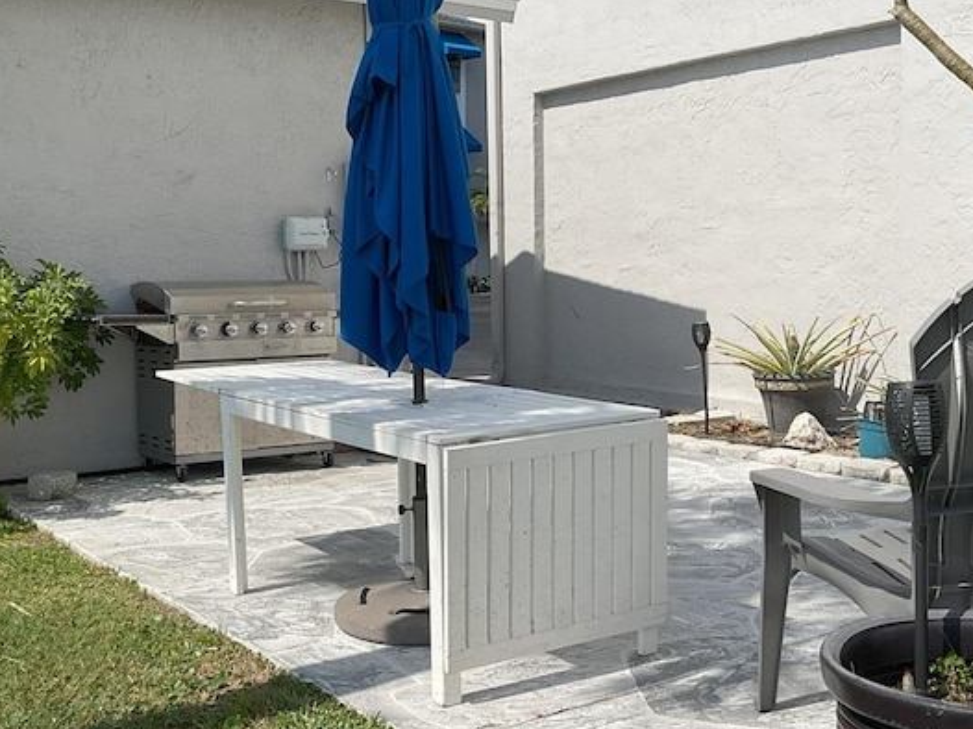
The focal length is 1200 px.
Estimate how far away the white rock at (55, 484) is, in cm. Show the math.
Edge pixels: (26, 489), (78, 482)
Physical size ≈ 31.2 cm
Size in the image = √((78 - 26)² + (489 - 482)²) = 52 px
Distance = focal length × physical size / size in the image = 1200 × 31.2 / 52 = 720.0 cm
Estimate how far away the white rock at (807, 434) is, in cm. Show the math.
Edge pixels: (783, 438), (832, 438)
Physical size ≈ 32.8 cm
Size in the image = 832 - 783 = 49 px
Distance = focal length × physical size / size in the image = 1200 × 32.8 / 49 = 803.3 cm
